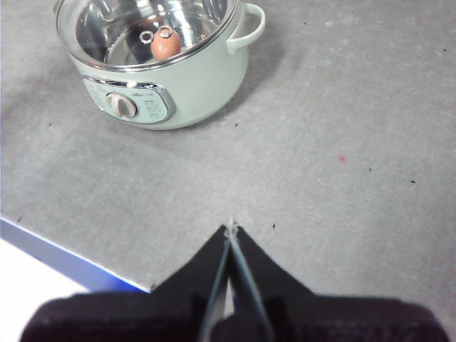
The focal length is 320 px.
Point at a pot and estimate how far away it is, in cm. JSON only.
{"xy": [160, 78], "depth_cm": 37.6}
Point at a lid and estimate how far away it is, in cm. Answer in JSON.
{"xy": [142, 32], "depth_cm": 49.2}
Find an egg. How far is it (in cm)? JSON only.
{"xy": [166, 46], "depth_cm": 43.5}
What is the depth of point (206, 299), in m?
0.08
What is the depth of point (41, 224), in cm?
43.2
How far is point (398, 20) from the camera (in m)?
0.54
